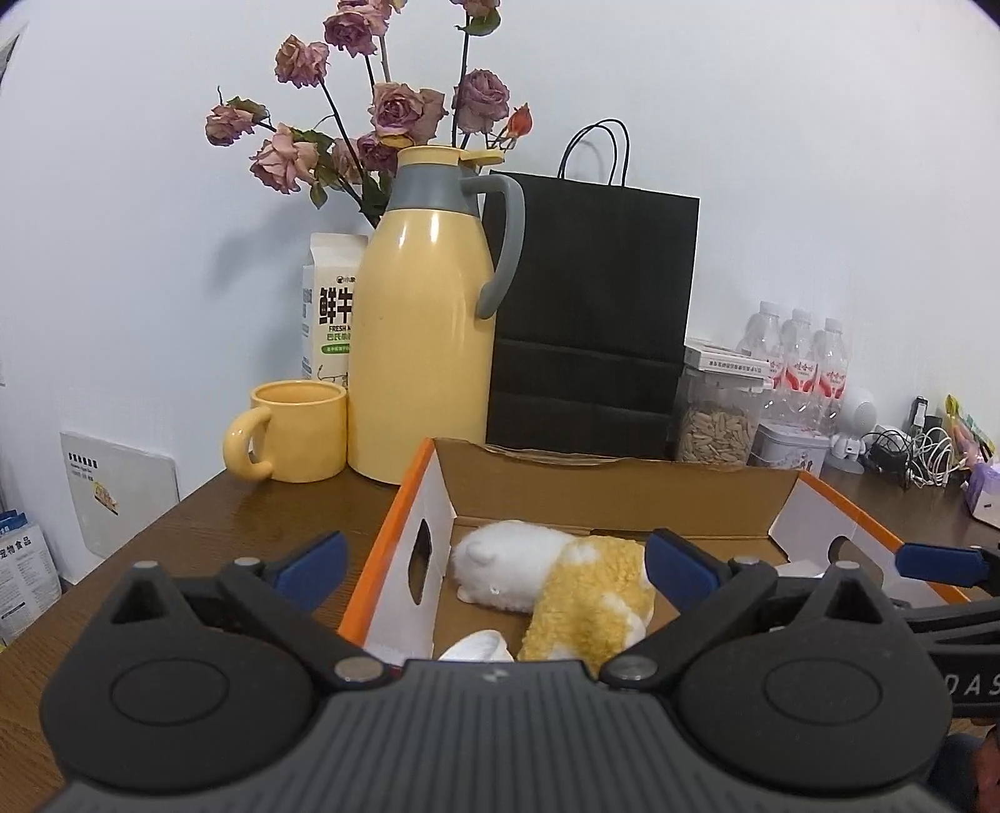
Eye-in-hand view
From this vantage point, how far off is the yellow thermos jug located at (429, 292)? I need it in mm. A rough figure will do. About 375mm
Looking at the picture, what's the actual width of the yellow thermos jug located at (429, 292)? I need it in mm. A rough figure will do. About 128mm
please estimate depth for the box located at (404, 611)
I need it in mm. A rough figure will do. About 198mm
